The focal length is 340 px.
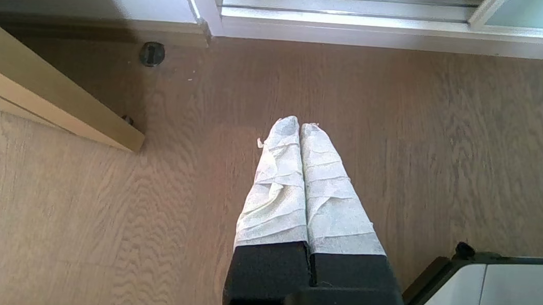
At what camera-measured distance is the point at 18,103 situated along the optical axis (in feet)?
1.537

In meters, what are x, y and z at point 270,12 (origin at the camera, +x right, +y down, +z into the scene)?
(-0.003, -0.316, 0.749)

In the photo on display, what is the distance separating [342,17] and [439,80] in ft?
0.875

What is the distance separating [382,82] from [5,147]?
882 mm

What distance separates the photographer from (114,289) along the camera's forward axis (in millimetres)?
688

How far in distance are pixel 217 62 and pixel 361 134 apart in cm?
37.4

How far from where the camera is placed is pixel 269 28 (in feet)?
2.545

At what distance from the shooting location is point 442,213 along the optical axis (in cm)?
70.5

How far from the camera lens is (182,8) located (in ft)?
2.280

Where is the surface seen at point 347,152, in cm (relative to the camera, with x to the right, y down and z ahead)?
(16.5, 0.0, 73.9)

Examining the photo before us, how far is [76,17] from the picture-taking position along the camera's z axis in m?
0.747

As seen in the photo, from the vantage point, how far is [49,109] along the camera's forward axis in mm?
479

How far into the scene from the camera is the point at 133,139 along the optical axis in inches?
27.11

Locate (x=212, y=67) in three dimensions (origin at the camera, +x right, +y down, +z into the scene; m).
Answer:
(-0.141, -0.202, 0.796)

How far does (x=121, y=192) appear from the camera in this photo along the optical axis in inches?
28.80

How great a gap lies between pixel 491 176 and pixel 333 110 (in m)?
0.360

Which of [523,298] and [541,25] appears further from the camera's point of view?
[541,25]

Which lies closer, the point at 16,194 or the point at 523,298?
the point at 523,298

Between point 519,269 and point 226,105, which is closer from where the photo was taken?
point 519,269

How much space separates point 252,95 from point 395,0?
38.4 cm

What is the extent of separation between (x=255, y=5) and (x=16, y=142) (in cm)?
63.6
